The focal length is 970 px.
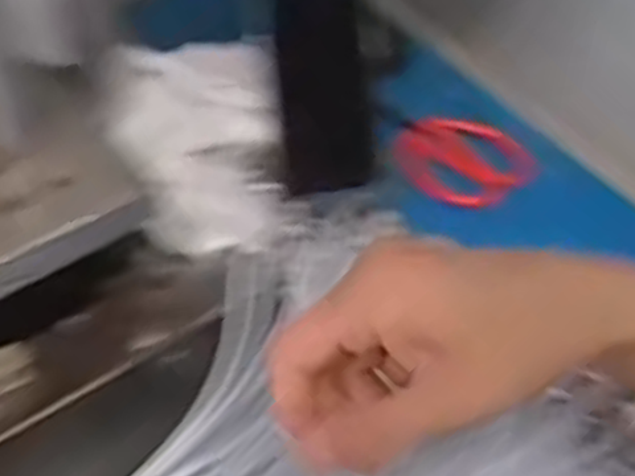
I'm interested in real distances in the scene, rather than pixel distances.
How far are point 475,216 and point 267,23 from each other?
0.178 m

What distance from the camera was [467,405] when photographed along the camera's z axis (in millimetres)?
346

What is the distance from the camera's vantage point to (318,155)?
24.99 inches

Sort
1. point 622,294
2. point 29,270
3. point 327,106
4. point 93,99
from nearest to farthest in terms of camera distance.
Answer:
1. point 622,294
2. point 29,270
3. point 93,99
4. point 327,106

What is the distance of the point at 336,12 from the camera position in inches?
23.57

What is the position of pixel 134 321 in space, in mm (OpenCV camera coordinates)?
(-108, 50, 580)

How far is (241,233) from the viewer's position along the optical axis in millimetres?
603

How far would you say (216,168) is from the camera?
24.38 inches

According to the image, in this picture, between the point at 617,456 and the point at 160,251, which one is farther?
the point at 160,251

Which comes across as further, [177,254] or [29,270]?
[177,254]

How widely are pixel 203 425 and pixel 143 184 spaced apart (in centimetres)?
16.1

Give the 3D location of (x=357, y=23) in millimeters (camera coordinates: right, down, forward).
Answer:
(25, -134, 607)

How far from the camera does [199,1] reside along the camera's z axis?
60.6cm

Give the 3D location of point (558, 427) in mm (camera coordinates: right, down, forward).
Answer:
(126, 99, 504)

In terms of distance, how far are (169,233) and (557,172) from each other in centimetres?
26.8

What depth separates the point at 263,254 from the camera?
1.957 ft

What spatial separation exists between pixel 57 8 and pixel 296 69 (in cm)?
16.0

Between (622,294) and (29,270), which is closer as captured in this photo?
(622,294)

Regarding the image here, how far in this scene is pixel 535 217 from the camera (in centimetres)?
63.1

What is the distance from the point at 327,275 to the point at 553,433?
160 millimetres

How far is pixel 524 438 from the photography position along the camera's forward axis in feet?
1.617

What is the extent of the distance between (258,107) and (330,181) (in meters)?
0.067

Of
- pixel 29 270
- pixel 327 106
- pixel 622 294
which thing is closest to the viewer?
pixel 622 294
